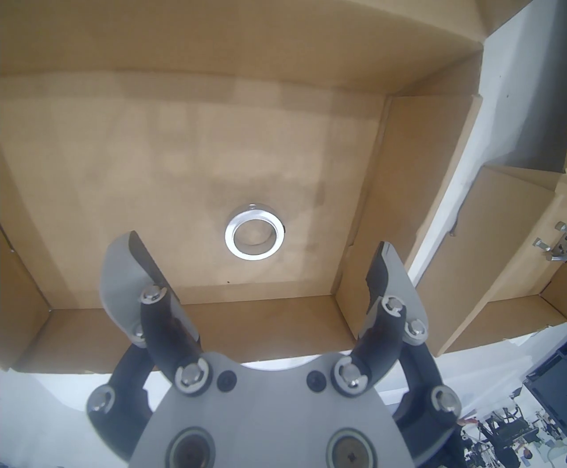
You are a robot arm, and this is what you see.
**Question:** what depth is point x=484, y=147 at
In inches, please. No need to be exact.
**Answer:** ~7 in.

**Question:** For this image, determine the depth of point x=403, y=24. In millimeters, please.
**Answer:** ~80 mm.

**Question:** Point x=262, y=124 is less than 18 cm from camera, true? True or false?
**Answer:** True.

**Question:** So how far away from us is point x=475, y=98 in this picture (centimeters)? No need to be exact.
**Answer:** ~9 cm.

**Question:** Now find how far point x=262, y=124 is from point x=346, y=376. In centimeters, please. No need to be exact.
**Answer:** ~15 cm.

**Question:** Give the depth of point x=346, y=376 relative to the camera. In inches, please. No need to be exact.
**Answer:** ~2 in.

